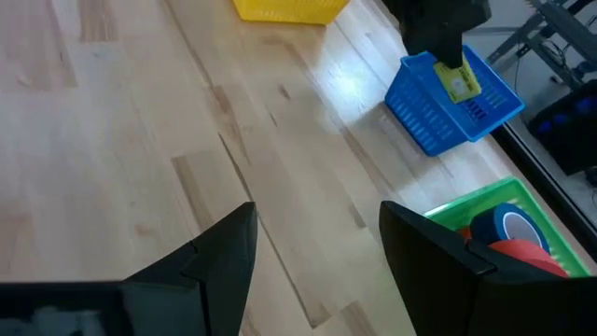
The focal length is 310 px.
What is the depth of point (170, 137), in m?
0.24
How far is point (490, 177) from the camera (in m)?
0.37
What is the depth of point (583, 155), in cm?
204.5
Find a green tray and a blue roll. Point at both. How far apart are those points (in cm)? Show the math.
Green tray: pixel (510, 192), depth ≈ 28.5 cm
Blue roll: pixel (502, 223), depth ≈ 25.3 cm
Offset in the image plane ≈ 3.8 cm
Depth offset = 28.5 − 25.3 = 3.2 cm
Total distance = √(offset in the image plane² + depth offset²) = √(3.8² + 3.2²) = 5.0 cm
